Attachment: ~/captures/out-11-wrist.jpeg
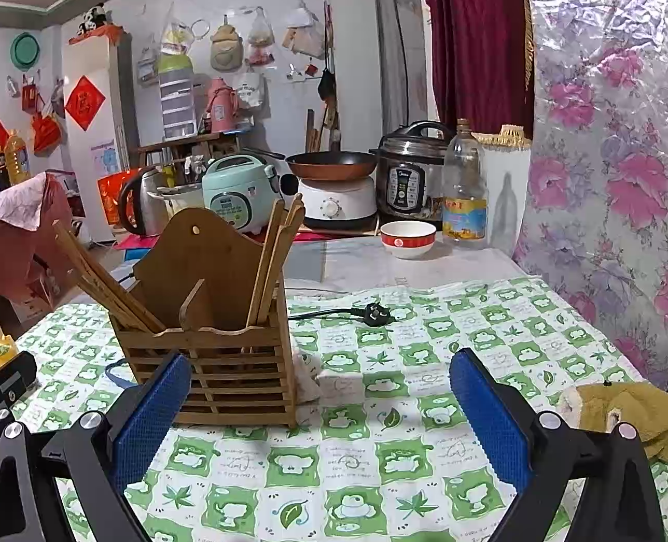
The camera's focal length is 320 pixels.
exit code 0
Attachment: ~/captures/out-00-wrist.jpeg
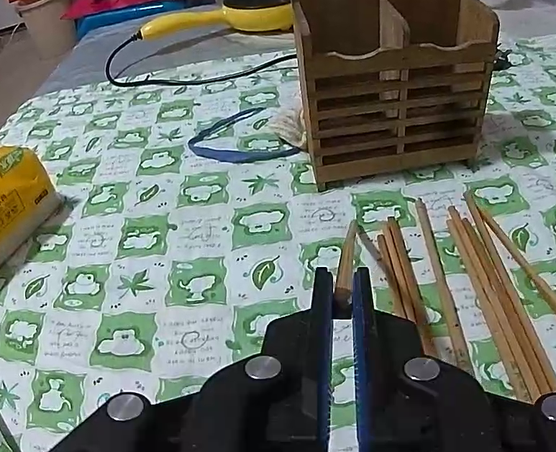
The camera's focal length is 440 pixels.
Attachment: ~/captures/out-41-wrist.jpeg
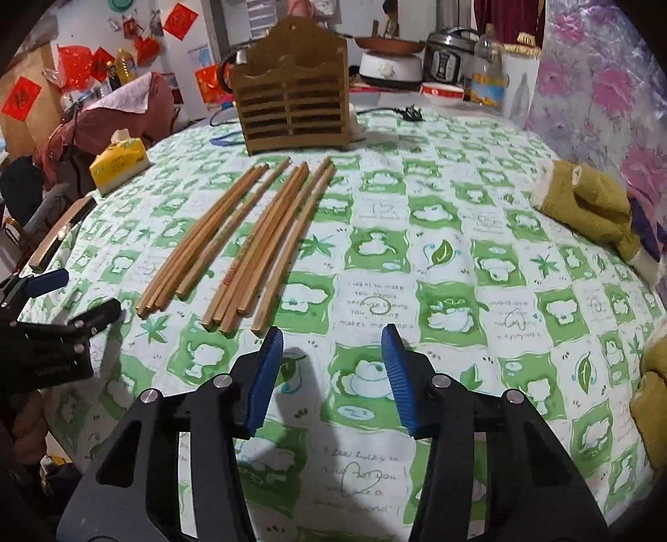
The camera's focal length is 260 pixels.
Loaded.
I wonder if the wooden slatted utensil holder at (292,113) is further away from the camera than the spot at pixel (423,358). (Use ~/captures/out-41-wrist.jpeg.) yes
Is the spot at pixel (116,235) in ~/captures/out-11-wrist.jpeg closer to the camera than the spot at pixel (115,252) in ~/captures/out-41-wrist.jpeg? no
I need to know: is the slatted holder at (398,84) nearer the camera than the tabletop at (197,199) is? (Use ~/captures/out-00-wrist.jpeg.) yes
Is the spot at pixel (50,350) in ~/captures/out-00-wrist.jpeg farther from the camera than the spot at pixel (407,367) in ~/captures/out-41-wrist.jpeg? yes
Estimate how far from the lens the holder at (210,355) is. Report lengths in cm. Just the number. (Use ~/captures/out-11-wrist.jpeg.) 23.4
